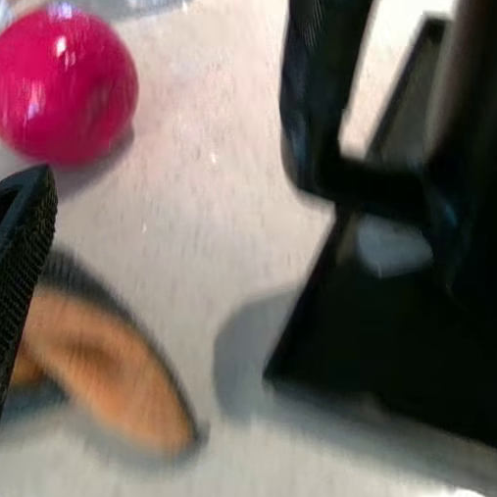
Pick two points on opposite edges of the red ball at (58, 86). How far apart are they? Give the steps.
Real size ≈ 7.8 cm
Opposite edges: (8, 145), (110, 27)
Apparent size = √((110 - 8)² + (145 - 27)²) = 156 px
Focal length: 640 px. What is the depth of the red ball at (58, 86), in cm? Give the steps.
Depth = focal length × real size / apparent size = 640 × 7.8 / 156 = 32.0 cm
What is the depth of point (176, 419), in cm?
24.4
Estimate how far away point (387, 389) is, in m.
0.256
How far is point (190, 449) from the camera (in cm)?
25.8
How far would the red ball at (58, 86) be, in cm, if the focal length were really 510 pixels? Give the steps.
Depth = focal length × real size / apparent size = 510 × 7.8 / 156 = 25.5 cm
